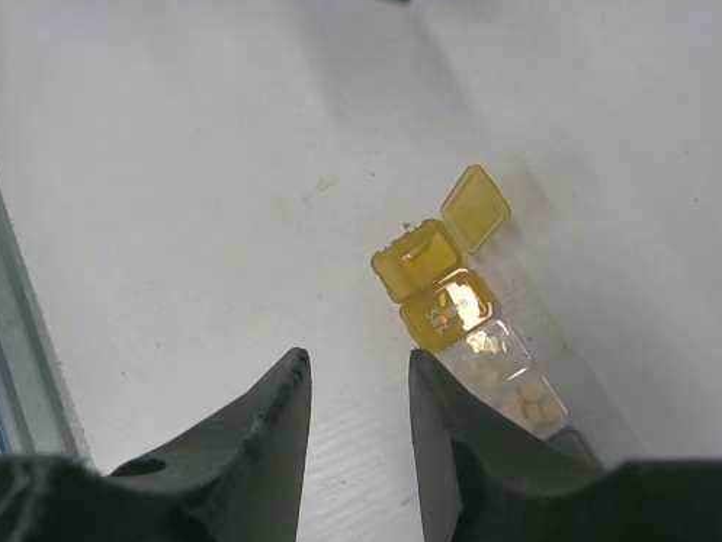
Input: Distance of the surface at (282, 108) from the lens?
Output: 0.335 m
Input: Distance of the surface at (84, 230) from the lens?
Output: 0.360 m
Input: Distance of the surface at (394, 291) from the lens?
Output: 0.276 m
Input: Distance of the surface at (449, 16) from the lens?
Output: 0.314 m
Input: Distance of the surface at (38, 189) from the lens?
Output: 0.375 m
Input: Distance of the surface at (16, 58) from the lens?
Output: 0.399 m
